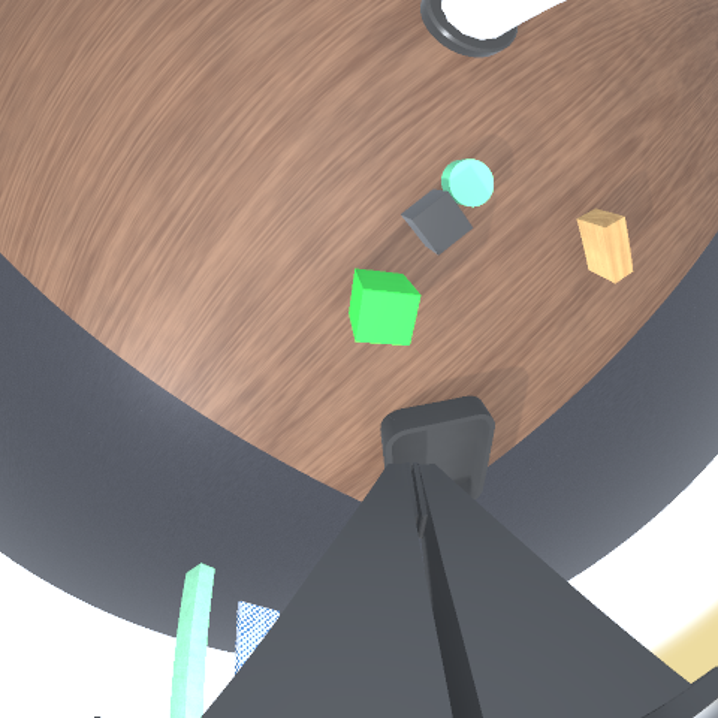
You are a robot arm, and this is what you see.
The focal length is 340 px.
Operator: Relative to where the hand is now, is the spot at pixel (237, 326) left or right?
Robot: left
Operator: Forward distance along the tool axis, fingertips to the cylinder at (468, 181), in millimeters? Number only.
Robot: 225
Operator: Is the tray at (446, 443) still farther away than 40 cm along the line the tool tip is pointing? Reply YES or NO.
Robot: NO
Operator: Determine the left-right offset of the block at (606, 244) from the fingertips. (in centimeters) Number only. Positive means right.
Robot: 23.4
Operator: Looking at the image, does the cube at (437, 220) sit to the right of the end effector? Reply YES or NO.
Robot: YES
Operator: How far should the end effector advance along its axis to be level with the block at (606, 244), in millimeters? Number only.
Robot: 232
